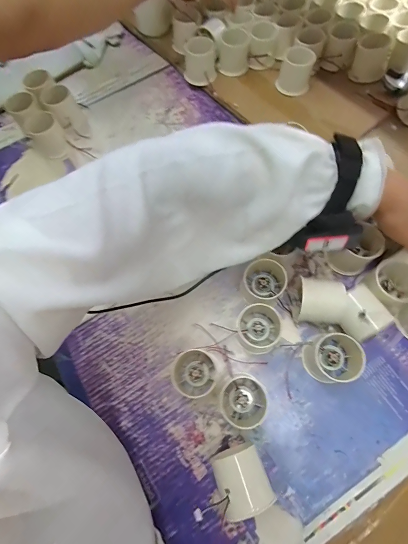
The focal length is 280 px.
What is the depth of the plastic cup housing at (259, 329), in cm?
35.0
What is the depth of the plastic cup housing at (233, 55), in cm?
50.7
